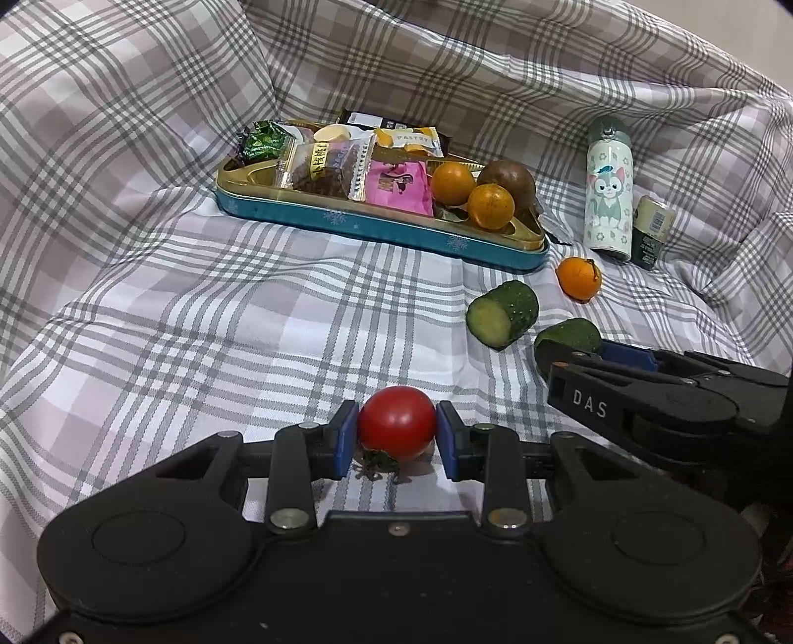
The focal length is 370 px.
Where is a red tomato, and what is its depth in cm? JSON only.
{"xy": [397, 419], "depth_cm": 13.7}
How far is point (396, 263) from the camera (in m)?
0.276
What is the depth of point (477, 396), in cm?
20.1
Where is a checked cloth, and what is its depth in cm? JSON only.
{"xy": [198, 322], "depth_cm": 18.8}
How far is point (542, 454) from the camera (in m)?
0.093
